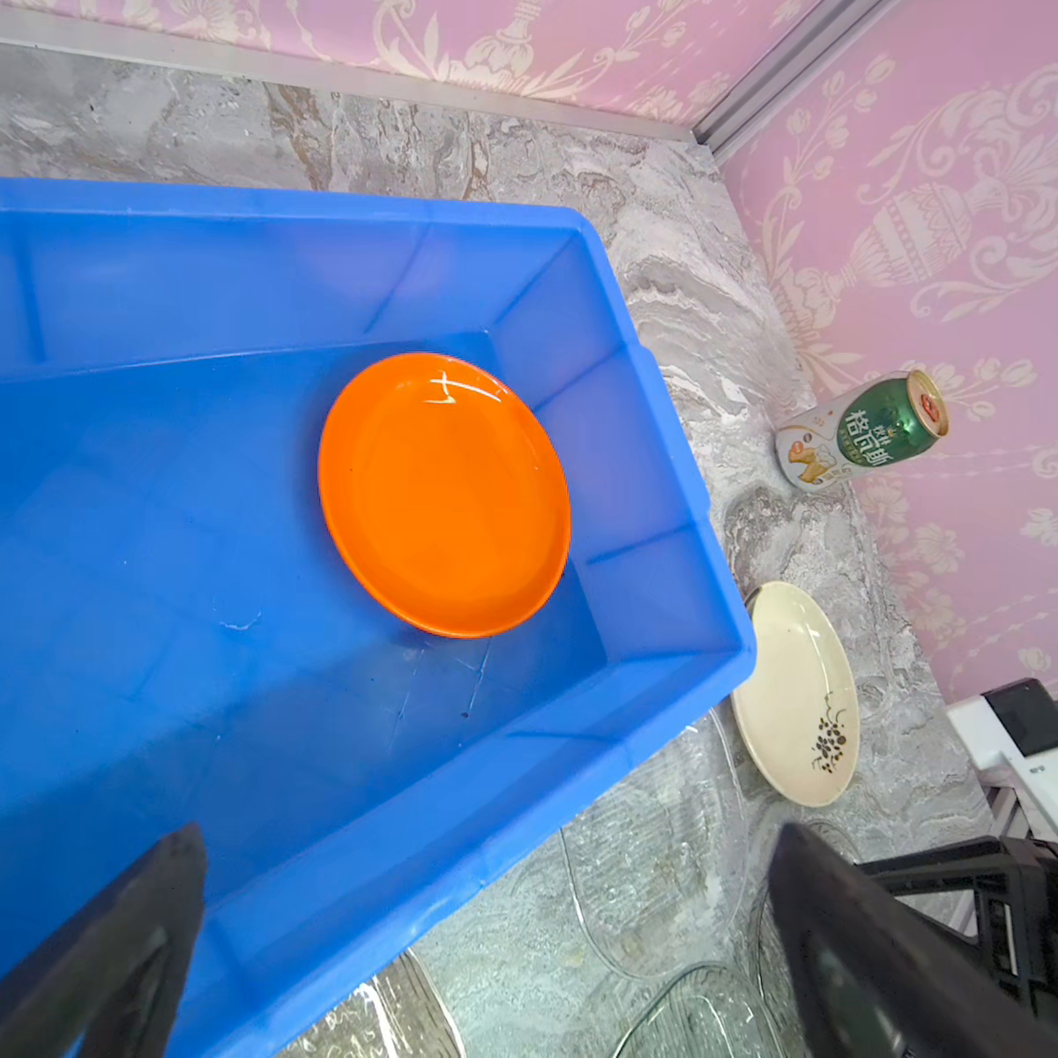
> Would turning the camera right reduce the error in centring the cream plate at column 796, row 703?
yes
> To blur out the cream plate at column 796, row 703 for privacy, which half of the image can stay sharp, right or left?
left
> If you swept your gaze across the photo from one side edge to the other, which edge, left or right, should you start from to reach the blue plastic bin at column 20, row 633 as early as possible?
left
